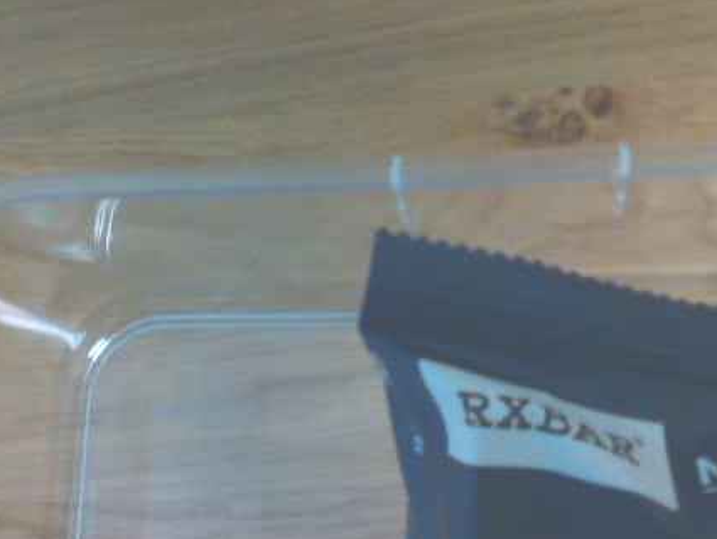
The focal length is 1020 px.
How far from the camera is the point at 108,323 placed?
0.276m

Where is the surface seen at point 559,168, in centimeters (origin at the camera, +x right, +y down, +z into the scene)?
(5.1, -2.6, 26.4)

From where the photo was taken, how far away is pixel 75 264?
28.1 cm

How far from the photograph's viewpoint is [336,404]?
262 mm

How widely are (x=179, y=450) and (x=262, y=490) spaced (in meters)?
0.025

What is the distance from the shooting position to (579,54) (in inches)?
10.57

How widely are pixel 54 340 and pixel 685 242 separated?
0.546 feet

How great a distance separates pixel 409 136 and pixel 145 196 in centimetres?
9.4

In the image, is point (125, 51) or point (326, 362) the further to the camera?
point (125, 51)

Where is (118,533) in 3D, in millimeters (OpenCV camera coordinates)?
(-63, 69, 265)

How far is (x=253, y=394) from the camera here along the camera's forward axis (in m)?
0.266

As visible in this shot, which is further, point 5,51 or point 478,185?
point 5,51

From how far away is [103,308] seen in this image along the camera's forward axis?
0.910 ft

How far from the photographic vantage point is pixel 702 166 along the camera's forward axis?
0.258 m

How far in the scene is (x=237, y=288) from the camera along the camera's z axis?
0.272 meters

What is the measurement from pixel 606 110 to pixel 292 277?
0.296ft

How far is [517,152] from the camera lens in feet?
0.873

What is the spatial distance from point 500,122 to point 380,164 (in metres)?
0.033

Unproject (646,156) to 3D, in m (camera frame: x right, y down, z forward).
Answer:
(0.071, -0.028, 0.261)

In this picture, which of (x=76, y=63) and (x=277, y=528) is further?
(x=76, y=63)

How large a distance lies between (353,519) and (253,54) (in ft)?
0.421
